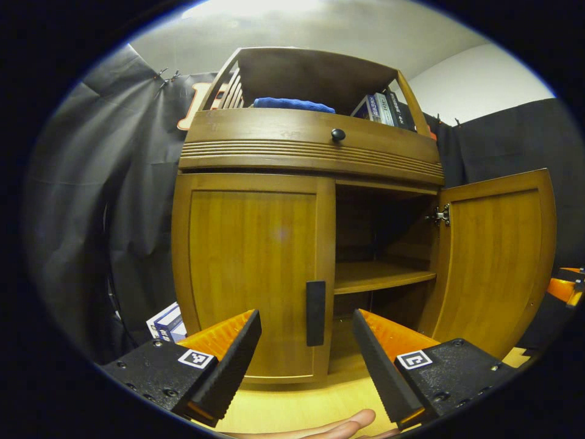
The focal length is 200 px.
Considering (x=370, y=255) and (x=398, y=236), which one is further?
(x=370, y=255)

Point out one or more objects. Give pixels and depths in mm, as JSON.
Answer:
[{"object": "blue cloth", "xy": [292, 104], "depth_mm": 337}, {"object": "inner shelf", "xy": [379, 276], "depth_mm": 376}, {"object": "round knob", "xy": [337, 135], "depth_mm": 299}, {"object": "box", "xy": [166, 322], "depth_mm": 280}, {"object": "dark vertical handle", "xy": [315, 312], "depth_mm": 266}, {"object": "wooden shoe cabinet", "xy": [309, 152], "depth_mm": 307}]

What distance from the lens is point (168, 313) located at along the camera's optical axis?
1.076 feet

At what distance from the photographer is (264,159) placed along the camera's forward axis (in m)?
0.296

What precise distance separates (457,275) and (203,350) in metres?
0.427

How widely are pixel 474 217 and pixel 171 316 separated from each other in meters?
0.656

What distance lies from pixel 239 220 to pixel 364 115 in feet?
1.840

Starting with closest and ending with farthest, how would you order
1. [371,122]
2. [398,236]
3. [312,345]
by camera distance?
[312,345], [371,122], [398,236]

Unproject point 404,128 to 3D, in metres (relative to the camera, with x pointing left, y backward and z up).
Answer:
(-0.318, -0.442, 0.306)

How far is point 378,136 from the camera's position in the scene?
32.9cm

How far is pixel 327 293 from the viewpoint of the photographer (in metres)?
0.294

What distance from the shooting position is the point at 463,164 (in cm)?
85.1

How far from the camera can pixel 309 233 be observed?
0.987 feet

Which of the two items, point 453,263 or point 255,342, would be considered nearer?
point 255,342

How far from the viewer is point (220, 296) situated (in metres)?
0.274

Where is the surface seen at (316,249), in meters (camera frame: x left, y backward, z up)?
(-0.037, -0.299, -0.052)

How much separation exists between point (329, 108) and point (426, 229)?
387mm

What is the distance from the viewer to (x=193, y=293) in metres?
0.267
